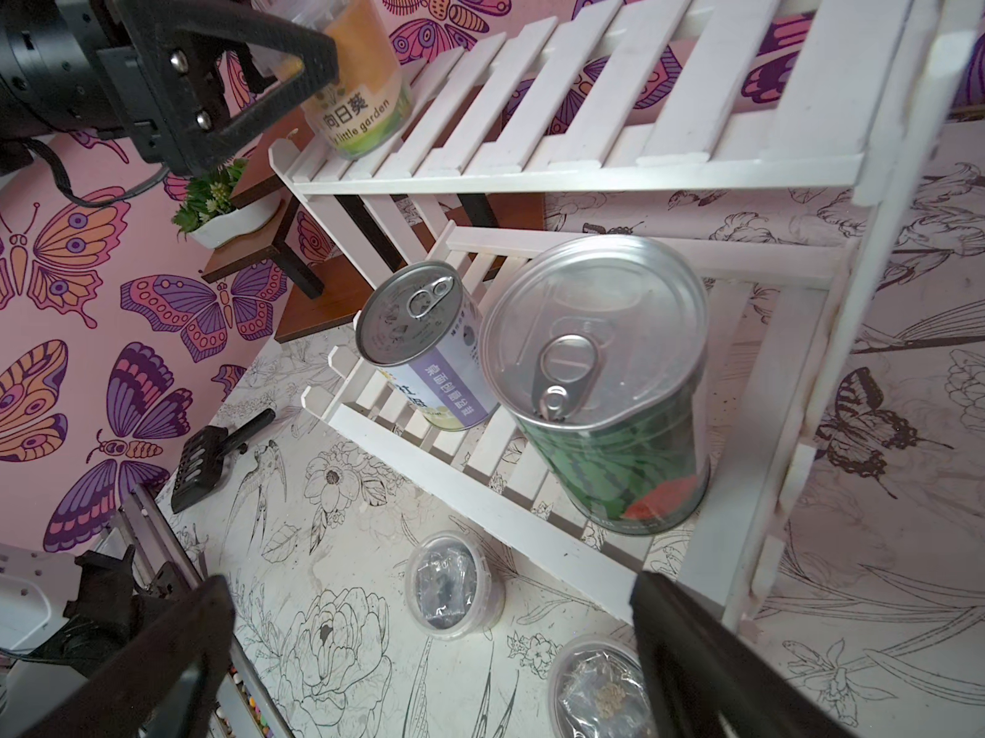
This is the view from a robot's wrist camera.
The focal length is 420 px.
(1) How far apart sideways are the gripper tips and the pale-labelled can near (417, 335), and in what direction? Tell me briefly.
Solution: 1.2 cm to the left, roughly.
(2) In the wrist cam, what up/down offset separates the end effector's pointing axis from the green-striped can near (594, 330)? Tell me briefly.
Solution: 3.3 cm up relative to the gripper axis.
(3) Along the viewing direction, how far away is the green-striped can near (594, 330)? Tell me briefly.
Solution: Roughly 14.3 cm from the viewpoint.
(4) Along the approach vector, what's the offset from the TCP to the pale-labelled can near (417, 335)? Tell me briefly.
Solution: Something like 15.9 cm.
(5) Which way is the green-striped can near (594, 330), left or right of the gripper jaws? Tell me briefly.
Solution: Right, judging by the image.
